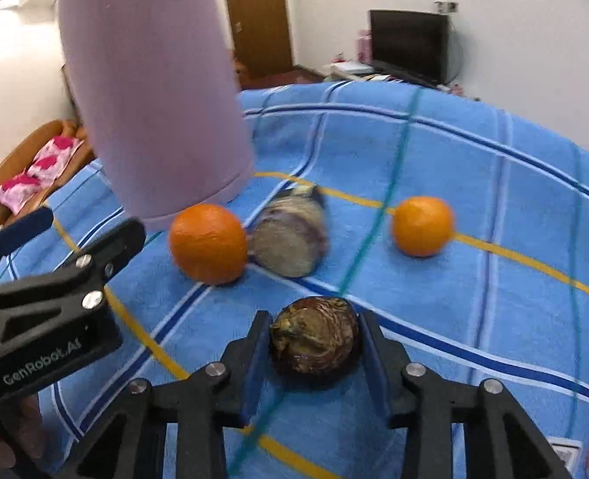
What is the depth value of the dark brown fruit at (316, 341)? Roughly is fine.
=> around 10 cm
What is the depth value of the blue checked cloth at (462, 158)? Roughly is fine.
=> around 16 cm
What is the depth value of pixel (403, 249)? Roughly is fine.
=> around 15 cm
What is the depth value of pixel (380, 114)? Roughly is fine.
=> around 19 cm
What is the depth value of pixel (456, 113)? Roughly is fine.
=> around 17 cm
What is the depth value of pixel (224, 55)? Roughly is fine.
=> around 16 cm
